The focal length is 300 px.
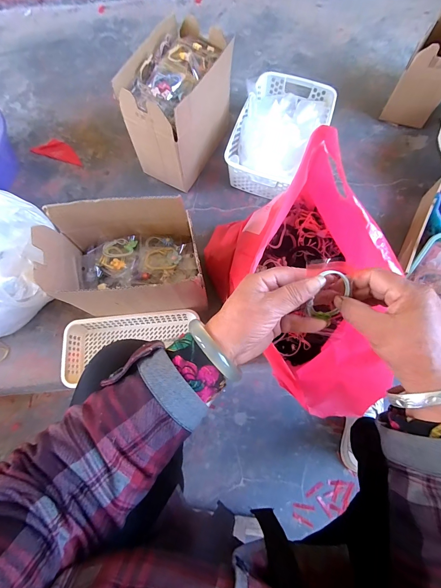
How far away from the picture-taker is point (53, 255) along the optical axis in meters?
0.485

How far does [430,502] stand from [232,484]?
565mm

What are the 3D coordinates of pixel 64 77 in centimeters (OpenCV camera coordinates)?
(-44.4, -61.5, 84.4)

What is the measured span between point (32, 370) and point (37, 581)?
1.633 ft

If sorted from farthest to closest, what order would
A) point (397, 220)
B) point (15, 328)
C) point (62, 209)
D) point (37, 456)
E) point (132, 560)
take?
1. point (397, 220)
2. point (15, 328)
3. point (62, 209)
4. point (37, 456)
5. point (132, 560)

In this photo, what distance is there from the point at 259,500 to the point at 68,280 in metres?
0.639

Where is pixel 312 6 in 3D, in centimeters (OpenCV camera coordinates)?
(29.2, -91.8, 95.0)

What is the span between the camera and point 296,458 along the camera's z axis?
0.713m

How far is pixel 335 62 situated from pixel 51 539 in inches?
46.37

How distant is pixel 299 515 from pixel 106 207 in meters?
0.765

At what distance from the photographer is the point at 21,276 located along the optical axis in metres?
0.530

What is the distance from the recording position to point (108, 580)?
212 millimetres

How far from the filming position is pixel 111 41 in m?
0.896

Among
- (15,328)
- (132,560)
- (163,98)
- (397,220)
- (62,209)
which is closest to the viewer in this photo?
(132,560)

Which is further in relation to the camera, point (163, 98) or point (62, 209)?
point (163, 98)

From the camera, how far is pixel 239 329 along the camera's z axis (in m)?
0.269

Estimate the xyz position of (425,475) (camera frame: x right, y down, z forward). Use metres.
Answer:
(0.161, 0.142, 0.233)

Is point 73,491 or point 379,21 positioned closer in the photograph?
point 73,491

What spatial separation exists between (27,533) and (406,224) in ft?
2.748

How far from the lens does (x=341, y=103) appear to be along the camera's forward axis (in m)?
0.812

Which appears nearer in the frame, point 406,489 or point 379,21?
point 406,489

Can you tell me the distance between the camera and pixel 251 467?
71.0 cm

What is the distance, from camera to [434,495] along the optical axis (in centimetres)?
22.8
